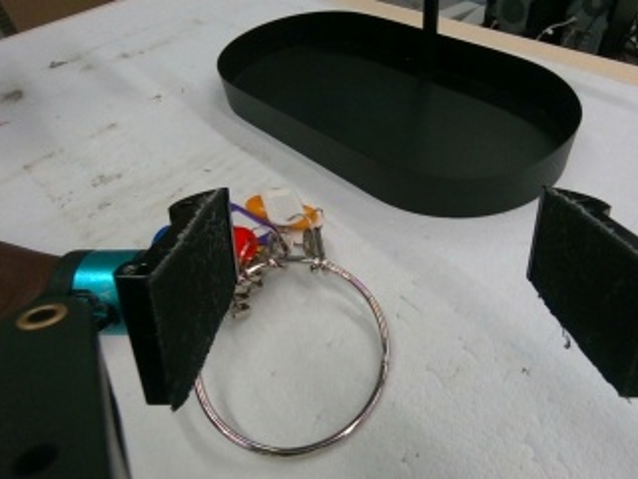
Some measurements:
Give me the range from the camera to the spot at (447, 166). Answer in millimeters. Looks like 274 millimeters.
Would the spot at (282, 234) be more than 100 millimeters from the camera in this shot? yes
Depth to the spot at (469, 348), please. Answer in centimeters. The camera is 19 centimeters from the spot at (469, 348).
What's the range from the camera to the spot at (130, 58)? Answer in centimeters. Its depth is about 47 centimeters.
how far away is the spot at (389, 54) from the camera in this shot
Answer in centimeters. Depth: 39 centimeters.
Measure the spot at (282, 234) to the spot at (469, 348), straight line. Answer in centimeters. The distance is about 12 centimeters.
